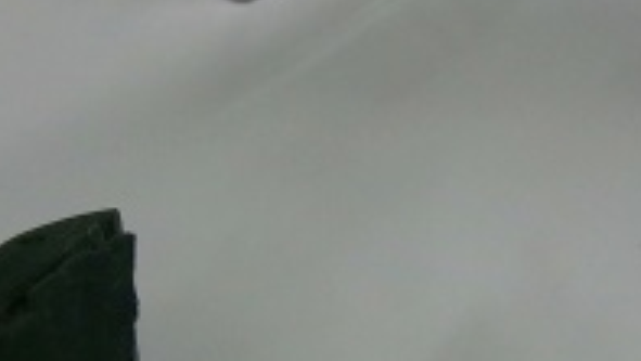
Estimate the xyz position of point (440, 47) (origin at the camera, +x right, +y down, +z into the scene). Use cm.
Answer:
(5.4, -5.9, 31.4)

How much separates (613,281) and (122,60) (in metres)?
0.203

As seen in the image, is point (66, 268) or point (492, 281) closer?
point (66, 268)

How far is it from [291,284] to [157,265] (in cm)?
4.2

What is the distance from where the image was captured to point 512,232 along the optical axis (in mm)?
250

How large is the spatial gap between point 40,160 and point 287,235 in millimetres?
86

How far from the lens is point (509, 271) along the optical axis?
238 millimetres

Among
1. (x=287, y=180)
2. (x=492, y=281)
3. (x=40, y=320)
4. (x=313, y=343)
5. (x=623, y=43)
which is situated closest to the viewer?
(x=40, y=320)

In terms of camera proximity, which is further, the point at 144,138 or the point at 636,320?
the point at 144,138

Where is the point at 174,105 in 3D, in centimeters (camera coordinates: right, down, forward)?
(-5.3, -2.7, 27.3)

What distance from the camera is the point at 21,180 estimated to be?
244 mm

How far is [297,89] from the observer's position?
28.5 centimetres

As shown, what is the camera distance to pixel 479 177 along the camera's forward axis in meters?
0.265

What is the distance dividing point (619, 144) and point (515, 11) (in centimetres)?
9.1

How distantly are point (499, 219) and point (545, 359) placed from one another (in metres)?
0.057

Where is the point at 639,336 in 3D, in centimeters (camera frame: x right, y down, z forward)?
(10.8, 5.3, 22.6)

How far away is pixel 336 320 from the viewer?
219 millimetres

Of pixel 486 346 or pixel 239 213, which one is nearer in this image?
pixel 486 346

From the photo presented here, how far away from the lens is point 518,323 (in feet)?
0.737

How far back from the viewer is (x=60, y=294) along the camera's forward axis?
75 mm

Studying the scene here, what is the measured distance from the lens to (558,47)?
0.325m

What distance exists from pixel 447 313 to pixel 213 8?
0.556 feet

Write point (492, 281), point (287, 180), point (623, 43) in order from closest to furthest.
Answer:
point (492, 281)
point (287, 180)
point (623, 43)
